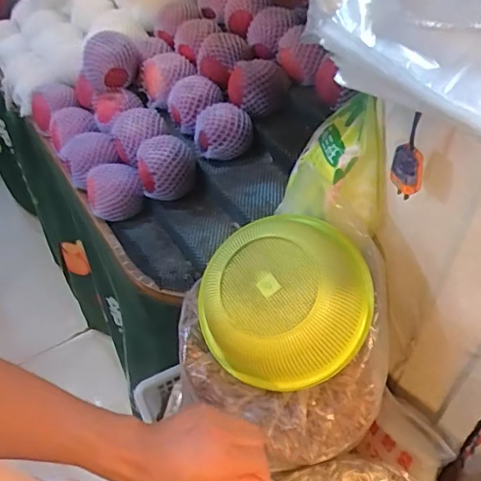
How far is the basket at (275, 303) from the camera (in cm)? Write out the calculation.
Opposite edges: (197, 302), (375, 302)
Real span ≈ 20.3 cm
Span in pixels = 375 − 197 = 178 px
Focal length ≈ 510 px
Depth = focal length × real span ÷ span in pixels = 510 × 20.3 ÷ 178 = 58.2 cm
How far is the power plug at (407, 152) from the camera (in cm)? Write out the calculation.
Opposite edges: (415, 112), (415, 193)
Real span ≈ 8.0 cm
Span in pixels = 193 − 112 = 81 px
Depth = focal length × real span ÷ span in pixels = 510 × 8.0 ÷ 81 = 50.4 cm
